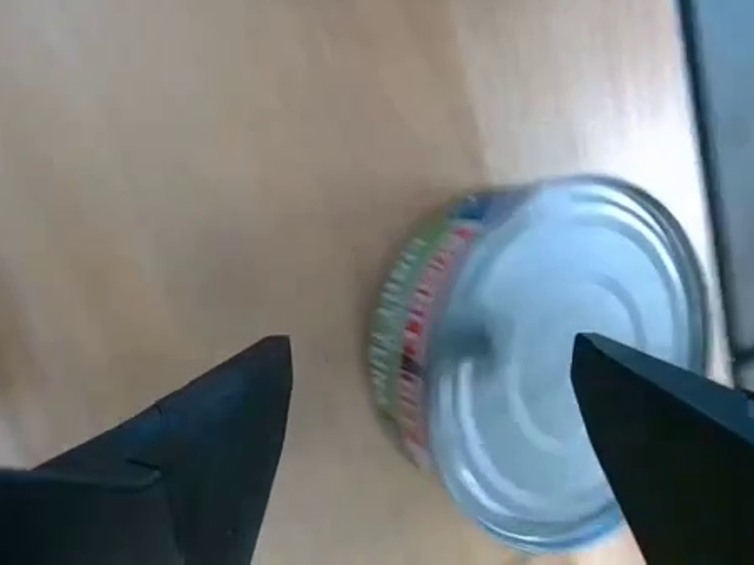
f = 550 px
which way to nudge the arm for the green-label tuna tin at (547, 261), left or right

Right.

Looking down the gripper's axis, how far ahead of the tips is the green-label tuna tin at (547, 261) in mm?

21 mm.

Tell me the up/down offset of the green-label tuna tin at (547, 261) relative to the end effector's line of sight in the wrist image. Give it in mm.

13 mm up.

